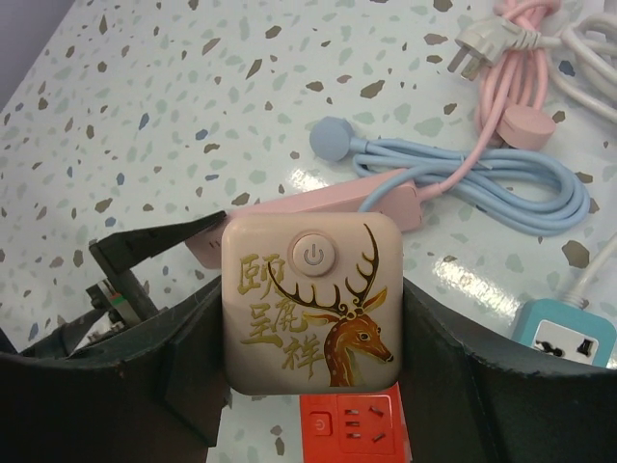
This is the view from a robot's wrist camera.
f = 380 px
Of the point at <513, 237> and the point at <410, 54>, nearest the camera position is the point at <513, 237>.
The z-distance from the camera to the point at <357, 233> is 4.5 inches.
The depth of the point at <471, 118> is 12.5 inches.
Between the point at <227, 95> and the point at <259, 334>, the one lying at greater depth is the point at <227, 95>.
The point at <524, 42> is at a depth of 10.4 inches.
